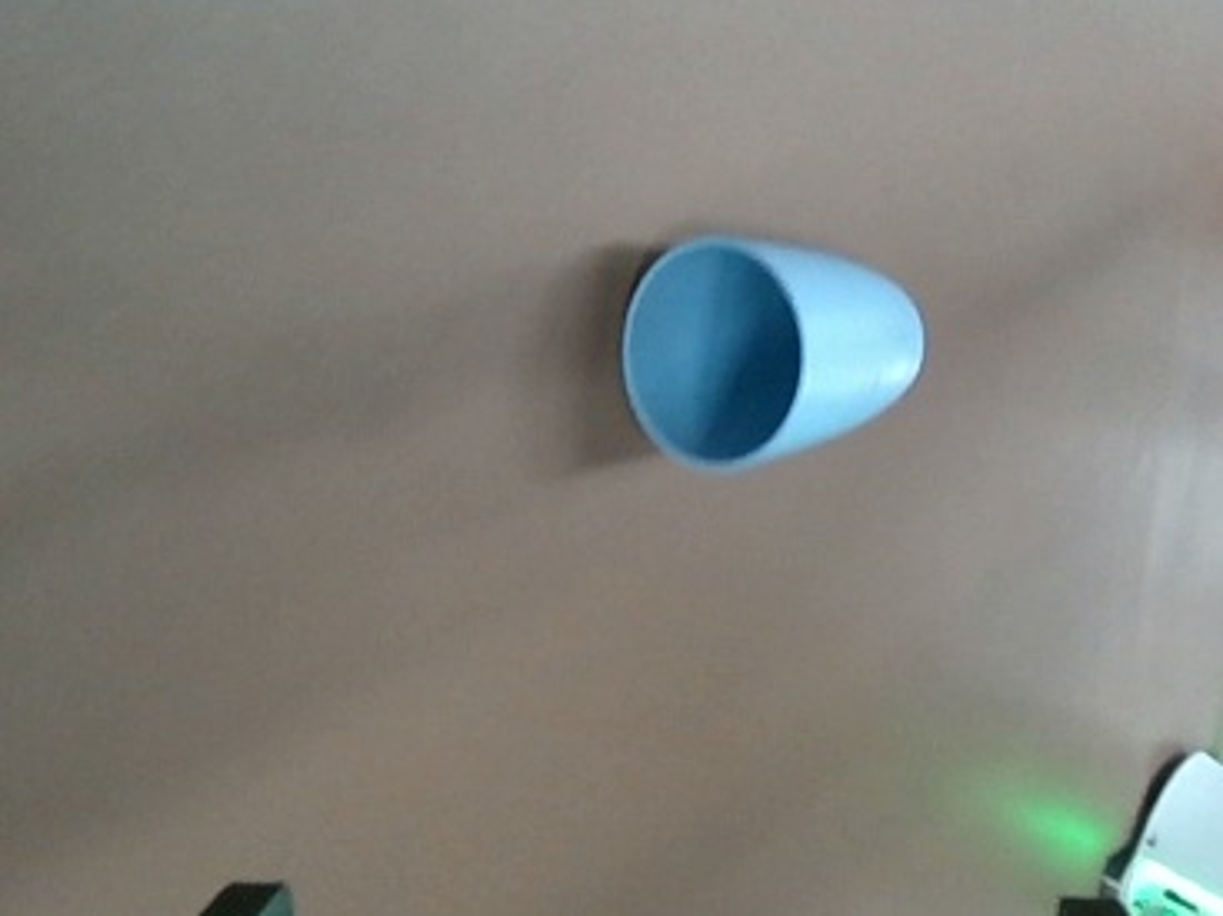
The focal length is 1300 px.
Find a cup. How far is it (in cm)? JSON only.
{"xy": [764, 348], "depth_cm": 47.1}
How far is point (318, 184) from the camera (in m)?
0.355
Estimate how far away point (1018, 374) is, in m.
0.677
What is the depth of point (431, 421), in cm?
40.5
